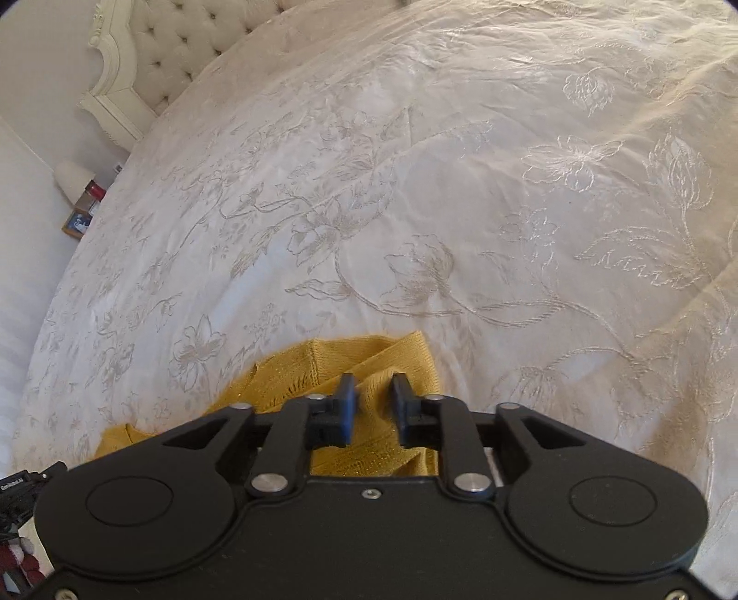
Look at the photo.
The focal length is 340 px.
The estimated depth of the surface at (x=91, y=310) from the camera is 48.3 centimetres.
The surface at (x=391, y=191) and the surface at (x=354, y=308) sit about 9.5 centimetres from each other.
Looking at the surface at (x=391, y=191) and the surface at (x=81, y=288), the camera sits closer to the surface at (x=391, y=191).
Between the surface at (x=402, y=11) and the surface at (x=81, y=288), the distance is 98.8 centimetres.
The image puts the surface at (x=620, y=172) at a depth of 15.5 centimetres.
